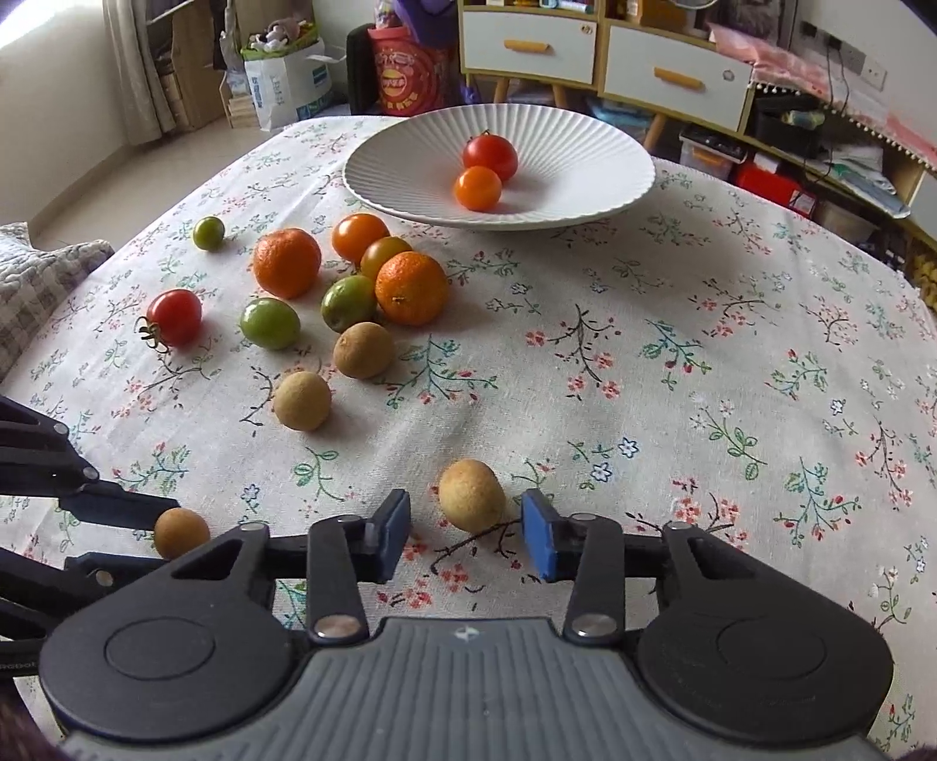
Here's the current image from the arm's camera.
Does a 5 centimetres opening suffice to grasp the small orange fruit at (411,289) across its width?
yes
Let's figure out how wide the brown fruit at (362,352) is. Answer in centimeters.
2.9 centimetres wide.
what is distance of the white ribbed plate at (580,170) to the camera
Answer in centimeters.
I'd say 28.2 centimetres.
